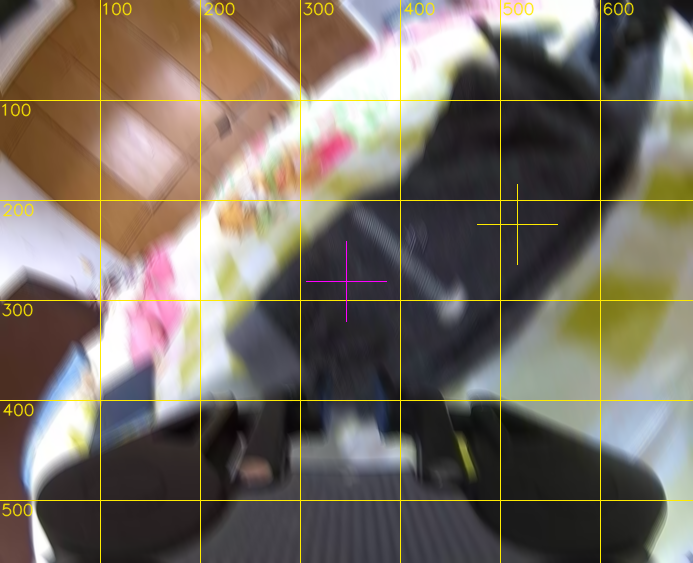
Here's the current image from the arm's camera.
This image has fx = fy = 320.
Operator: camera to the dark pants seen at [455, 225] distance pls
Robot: 9 inches
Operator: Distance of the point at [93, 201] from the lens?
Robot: 63 inches
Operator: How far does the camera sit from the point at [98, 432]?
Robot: 16 inches
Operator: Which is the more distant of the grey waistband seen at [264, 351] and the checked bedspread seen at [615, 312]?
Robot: the grey waistband
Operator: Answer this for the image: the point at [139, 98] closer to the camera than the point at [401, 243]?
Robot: no
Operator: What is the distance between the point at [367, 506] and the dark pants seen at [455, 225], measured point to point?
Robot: 8 inches
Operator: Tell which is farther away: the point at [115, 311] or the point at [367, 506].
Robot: the point at [115, 311]
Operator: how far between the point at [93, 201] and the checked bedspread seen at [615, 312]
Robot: 97 inches
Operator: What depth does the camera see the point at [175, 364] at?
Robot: 18 inches
